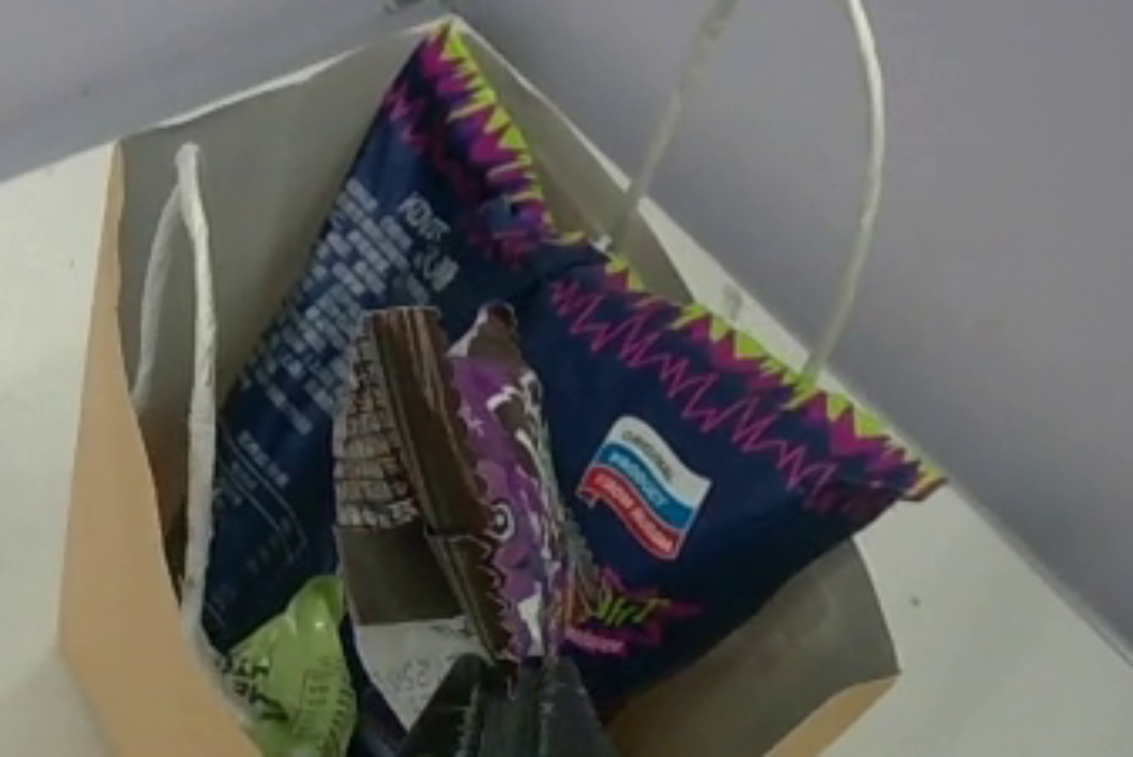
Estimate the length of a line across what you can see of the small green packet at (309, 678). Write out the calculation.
Physical span: about 3.3 cm
Edge pixels: (263, 627), (355, 730)
Apparent span = sqrt((355 - 263)^2 + (730 - 627)^2) = 138 px
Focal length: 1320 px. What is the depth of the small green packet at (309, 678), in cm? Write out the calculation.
Distance from the camera = focal length * physical span / apparent span = 1320 * 3.3 / 138 = 31.6 cm
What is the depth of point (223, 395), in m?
0.368
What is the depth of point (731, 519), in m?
0.275
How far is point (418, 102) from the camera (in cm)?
34.6
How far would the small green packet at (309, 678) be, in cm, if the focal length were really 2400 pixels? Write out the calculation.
Distance from the camera = focal length * physical span / apparent span = 2400 * 3.3 / 138 = 57.4 cm
